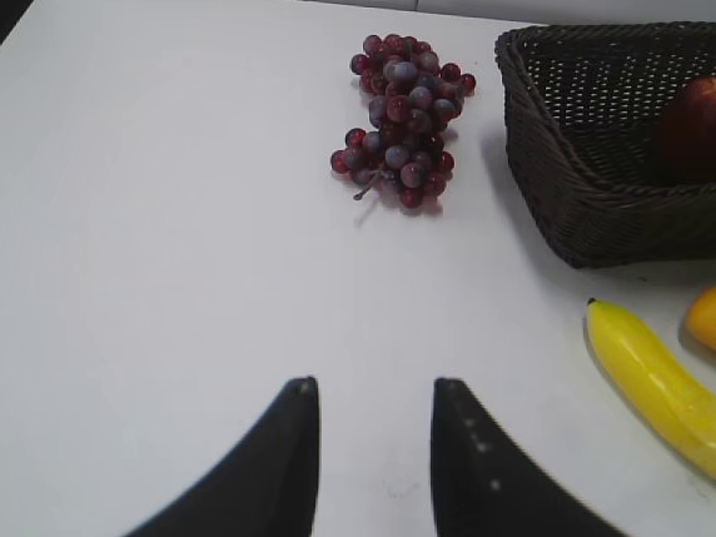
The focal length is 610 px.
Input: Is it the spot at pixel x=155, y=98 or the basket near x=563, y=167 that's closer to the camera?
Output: the basket near x=563, y=167
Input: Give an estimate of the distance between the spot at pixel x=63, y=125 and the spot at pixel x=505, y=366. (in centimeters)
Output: 37.0 centimeters
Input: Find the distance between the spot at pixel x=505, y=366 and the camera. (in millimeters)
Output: 378 millimeters
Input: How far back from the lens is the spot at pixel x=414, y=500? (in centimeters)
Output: 32.1 centimeters
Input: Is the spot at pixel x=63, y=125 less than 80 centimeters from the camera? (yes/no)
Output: yes
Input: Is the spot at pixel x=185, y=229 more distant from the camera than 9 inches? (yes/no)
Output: yes
